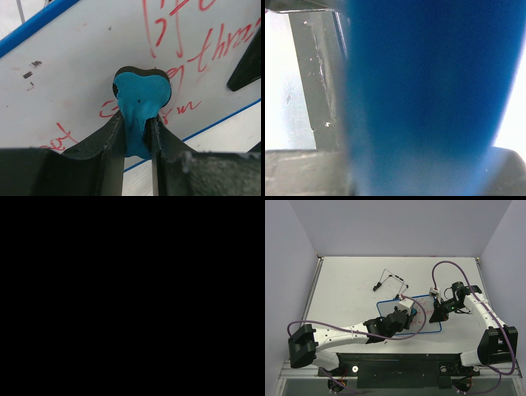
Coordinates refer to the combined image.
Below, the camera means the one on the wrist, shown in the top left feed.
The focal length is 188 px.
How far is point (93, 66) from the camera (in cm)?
12.4
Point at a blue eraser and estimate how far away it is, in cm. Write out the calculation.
Position in the image: (141, 94)
Edges: (131, 156), (145, 69)
Size in pixels = sqrt((145 - 131)**2 + (156 - 69)**2) = 88 px
Actual size ~ 5.9 cm
Depth = focal length * actual size / size in pixels = 188 * 5.9 / 88 = 12.6 cm
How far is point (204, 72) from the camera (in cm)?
16.2
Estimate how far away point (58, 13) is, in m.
0.10
